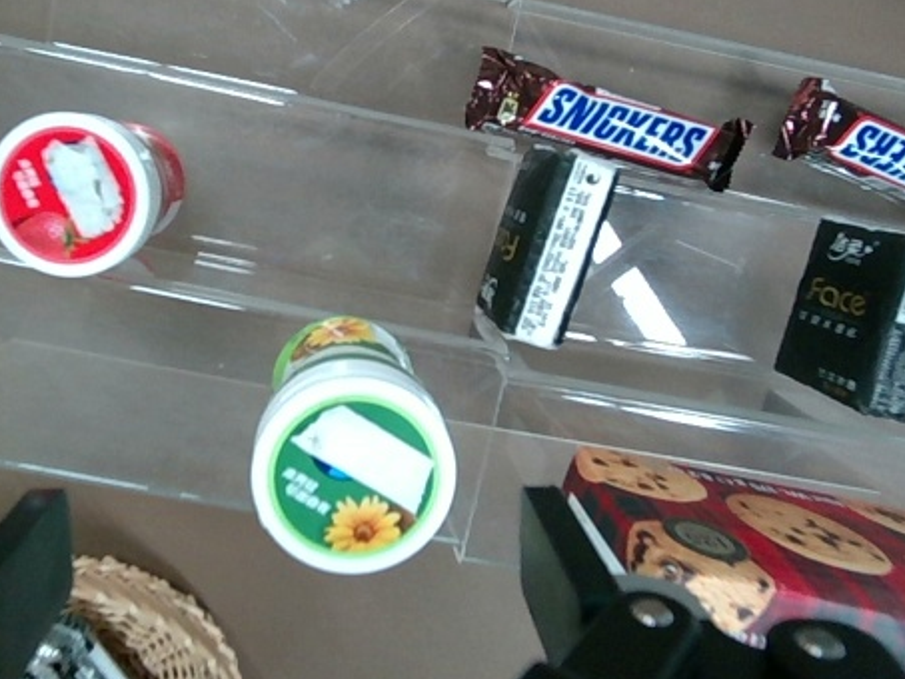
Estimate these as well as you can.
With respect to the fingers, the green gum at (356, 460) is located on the right.
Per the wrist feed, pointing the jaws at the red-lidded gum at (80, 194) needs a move up.
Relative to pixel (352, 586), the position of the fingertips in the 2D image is higher.
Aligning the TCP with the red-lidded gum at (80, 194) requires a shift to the left.
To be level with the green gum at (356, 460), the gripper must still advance 2.1 in.
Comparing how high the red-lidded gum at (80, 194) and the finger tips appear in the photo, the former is higher.
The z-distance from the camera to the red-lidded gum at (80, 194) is 9.9 in.
